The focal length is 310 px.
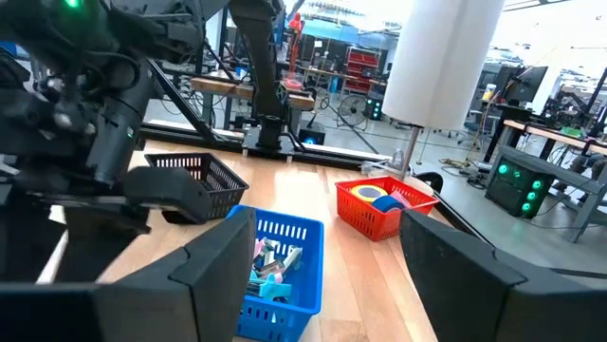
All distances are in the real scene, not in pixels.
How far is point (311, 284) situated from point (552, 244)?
3176 mm

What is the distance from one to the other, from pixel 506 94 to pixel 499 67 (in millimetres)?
324

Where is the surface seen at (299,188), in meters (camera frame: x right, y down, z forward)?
(-0.006, 0.034, 0.601)

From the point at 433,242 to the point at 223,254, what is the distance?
0.182 ft

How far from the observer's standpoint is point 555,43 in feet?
11.175

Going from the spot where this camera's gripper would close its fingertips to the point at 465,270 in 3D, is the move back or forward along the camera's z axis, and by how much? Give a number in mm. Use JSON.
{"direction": "back", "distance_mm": 38}

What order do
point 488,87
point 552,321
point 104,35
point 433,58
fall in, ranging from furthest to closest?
point 488,87 → point 433,58 → point 104,35 → point 552,321

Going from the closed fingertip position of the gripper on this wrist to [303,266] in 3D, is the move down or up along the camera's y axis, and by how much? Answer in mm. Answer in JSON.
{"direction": "down", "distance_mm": 97}

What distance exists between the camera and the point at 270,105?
2.262 ft

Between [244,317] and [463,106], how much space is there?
19.32 inches

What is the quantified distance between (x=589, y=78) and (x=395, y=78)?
13.187ft

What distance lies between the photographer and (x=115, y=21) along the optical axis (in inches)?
7.89

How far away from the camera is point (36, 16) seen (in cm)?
16.6

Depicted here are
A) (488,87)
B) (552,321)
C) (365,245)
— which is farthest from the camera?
(488,87)

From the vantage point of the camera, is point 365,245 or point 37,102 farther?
point 365,245

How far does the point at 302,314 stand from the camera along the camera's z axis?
250 millimetres

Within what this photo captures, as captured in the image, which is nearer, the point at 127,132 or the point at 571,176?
the point at 127,132

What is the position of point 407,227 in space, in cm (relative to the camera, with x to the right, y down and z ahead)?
(3.4, 1.9, 10.1)

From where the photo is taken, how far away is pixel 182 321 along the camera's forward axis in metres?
0.055

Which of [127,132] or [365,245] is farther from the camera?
[365,245]

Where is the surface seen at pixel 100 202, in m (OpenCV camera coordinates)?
(-0.125, 0.020, 0.189)

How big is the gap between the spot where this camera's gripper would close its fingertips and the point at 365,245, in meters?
0.364

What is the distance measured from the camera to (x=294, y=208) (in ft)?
1.705

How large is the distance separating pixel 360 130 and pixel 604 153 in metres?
2.625

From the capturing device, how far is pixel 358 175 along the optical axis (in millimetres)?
741

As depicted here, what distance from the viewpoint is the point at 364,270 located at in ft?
1.296

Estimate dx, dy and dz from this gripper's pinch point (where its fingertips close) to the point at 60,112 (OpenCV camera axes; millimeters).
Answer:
(-138, -49, 52)
